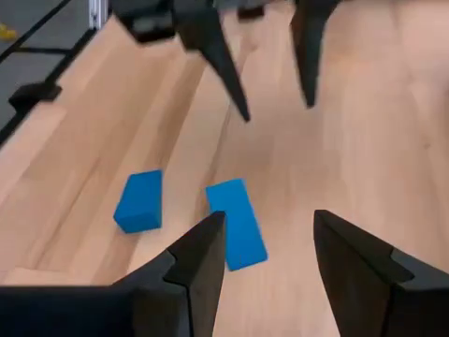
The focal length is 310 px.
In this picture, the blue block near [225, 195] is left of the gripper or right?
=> left
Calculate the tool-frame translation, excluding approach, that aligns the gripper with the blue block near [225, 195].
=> left by 2 cm, then down by 5 cm
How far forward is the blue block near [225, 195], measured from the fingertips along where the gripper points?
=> 12 cm
